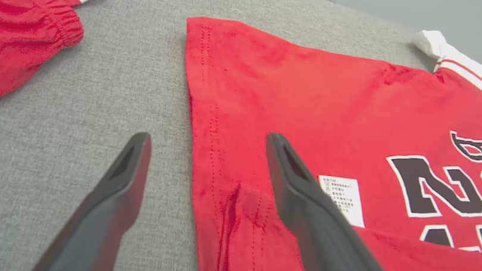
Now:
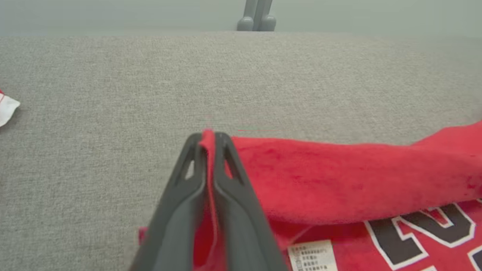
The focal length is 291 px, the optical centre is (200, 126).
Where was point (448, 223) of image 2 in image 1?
[465, 198]
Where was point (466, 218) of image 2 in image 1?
[481, 200]
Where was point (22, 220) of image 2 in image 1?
[103, 76]
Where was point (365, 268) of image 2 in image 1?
[388, 202]
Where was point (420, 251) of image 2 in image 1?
[435, 210]
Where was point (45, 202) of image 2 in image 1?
[124, 69]
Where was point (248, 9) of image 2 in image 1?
out of view
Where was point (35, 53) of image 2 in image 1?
out of view
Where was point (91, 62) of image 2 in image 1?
out of view
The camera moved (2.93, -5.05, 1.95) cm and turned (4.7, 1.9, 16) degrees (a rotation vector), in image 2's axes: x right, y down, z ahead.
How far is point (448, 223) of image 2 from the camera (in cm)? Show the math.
Match in image 1: (465, 198)
Lens distortion: too large to triangulate
Depth ≈ 18.1 cm
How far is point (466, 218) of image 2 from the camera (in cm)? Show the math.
Match in image 1: (481, 200)
Lens distortion: too large to triangulate
Depth ≈ 18.5 cm
